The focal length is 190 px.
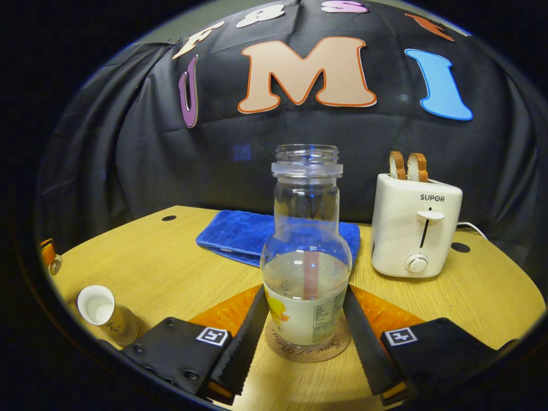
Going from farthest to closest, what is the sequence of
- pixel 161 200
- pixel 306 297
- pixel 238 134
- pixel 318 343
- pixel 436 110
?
pixel 161 200 > pixel 238 134 > pixel 436 110 > pixel 318 343 > pixel 306 297

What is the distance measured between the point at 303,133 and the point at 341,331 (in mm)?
446

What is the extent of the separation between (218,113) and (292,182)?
54.9 cm

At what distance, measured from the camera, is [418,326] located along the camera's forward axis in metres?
0.047

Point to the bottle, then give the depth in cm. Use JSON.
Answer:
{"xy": [306, 250], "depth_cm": 8.7}

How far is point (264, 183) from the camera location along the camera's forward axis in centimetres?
51.0

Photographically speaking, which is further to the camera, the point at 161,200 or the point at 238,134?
the point at 161,200

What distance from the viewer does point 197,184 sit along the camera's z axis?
2.040 feet

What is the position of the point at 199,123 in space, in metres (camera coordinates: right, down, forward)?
(-0.270, -0.315, 0.529)

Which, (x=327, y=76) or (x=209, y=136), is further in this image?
(x=209, y=136)

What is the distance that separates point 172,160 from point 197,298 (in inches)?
23.01

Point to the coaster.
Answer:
(313,355)

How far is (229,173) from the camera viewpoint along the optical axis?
1.796ft

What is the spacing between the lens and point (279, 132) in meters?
0.436

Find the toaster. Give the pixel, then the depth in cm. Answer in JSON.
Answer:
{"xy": [416, 225], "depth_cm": 17.8}

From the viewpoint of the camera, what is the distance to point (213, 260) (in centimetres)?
32.2

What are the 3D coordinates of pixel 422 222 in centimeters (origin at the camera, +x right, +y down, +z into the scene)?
(18.3, 2.3, 17.2)

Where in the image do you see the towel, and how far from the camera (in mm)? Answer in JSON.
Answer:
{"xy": [235, 235], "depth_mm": 365}

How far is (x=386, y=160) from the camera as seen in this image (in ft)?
1.151

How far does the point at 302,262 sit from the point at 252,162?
1.487 feet

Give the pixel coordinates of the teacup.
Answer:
(99, 308)

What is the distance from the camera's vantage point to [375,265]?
9.29 inches
